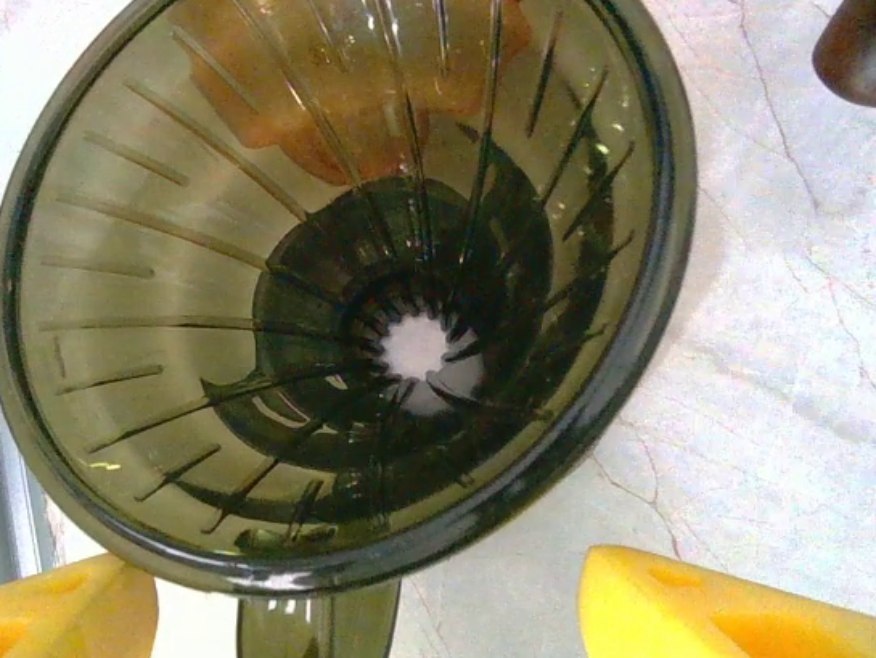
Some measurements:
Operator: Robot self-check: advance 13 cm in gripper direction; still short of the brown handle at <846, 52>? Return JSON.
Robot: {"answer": false}
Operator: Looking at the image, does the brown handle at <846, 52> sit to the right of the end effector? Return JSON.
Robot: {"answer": true}
